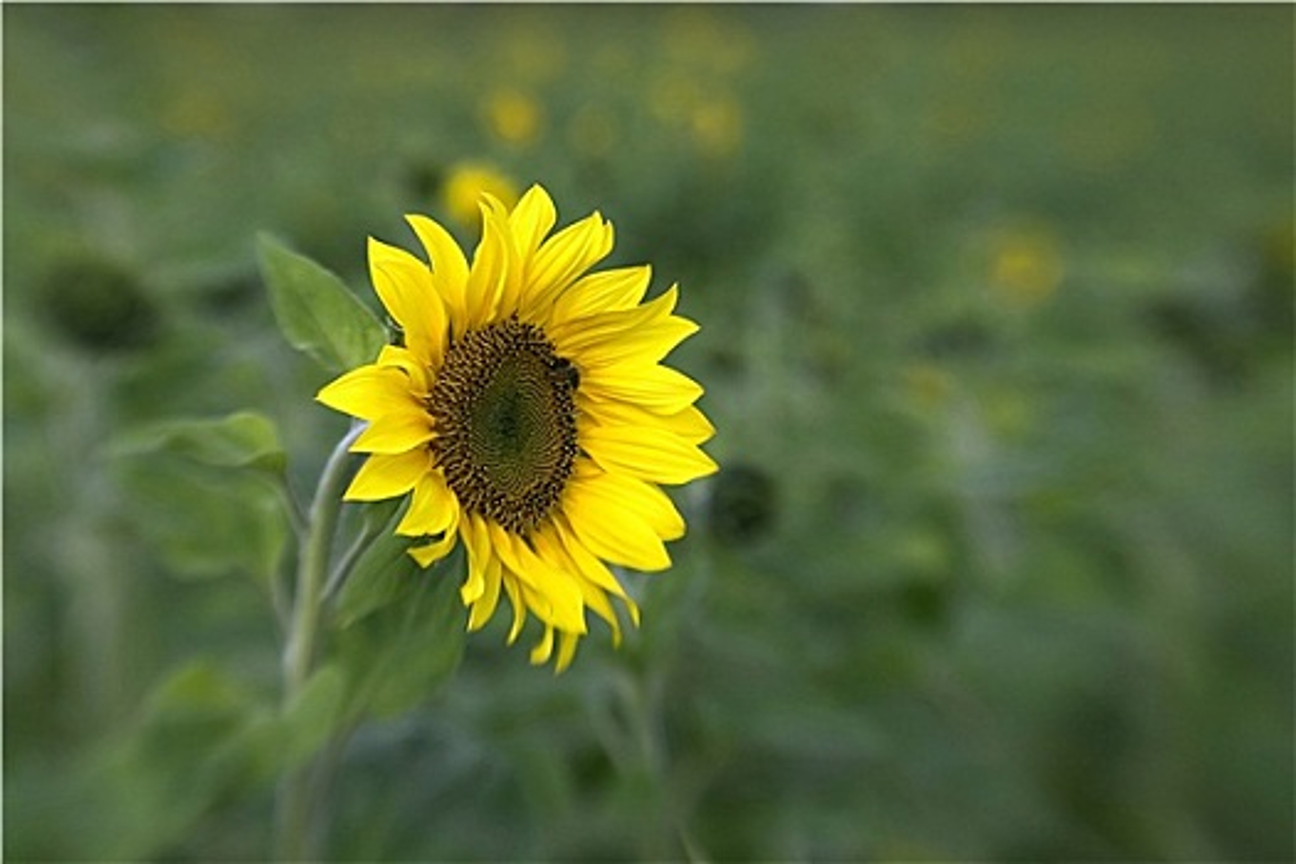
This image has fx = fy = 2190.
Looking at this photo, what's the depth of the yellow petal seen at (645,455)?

~74.0cm

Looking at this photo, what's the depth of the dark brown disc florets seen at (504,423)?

~73.6cm

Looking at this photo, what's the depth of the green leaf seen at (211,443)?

~75.4cm

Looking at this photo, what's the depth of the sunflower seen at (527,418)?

~74.4cm

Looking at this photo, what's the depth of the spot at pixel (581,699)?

~96.1cm

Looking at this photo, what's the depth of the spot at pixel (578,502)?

~74.8cm

